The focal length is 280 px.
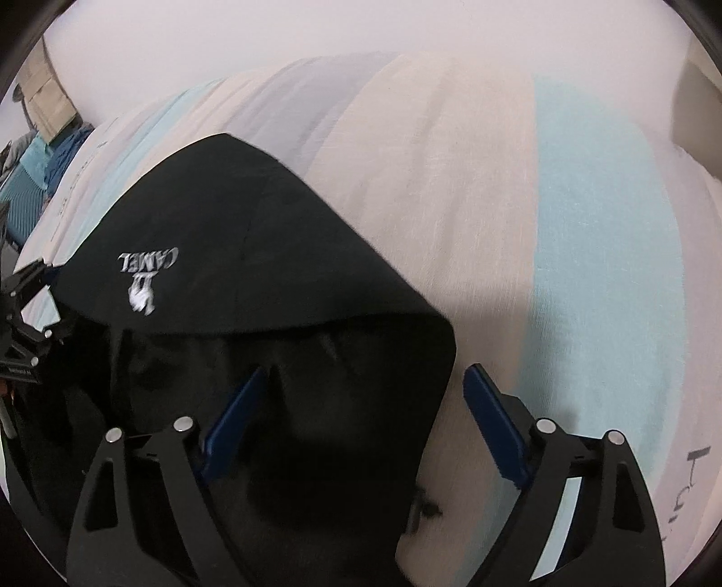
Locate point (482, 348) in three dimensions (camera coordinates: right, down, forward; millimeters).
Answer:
(53, 25, 119)

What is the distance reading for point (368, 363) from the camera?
4.31 inches

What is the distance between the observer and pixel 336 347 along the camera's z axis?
11.3cm

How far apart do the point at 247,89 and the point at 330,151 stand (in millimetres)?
221

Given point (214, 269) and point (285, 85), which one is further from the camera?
point (285, 85)

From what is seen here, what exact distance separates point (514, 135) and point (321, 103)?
16.5 centimetres

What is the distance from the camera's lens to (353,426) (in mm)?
100

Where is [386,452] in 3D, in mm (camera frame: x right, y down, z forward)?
(8, 63, 98)

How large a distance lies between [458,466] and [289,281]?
106 mm

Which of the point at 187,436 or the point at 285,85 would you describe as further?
the point at 285,85

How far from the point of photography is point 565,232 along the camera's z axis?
13.2 centimetres

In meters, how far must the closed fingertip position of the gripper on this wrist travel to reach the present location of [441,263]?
0.063

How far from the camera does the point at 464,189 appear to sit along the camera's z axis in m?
0.148

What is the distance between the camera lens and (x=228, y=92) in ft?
0.886

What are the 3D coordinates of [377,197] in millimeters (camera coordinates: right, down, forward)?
(6, -56, 154)

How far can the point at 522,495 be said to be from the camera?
0.155 ft

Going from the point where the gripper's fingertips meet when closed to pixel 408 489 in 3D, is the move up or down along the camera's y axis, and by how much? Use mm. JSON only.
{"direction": "down", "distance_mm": 45}

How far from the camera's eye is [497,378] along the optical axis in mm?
113

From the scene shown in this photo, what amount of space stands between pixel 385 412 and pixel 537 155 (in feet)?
0.628

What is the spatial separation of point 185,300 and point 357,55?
0.334m

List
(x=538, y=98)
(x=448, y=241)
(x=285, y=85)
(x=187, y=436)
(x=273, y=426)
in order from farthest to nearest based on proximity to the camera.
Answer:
(x=285, y=85) → (x=538, y=98) → (x=448, y=241) → (x=273, y=426) → (x=187, y=436)

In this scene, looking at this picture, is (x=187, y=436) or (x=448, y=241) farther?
(x=448, y=241)

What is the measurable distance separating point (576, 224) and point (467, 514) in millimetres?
172

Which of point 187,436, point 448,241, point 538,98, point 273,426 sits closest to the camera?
point 187,436

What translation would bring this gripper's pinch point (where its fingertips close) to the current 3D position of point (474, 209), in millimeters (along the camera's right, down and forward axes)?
(59, -84, 14)

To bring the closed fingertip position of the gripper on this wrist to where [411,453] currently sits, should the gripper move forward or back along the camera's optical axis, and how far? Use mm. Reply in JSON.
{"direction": "back", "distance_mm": 29}

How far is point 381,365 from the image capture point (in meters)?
0.109
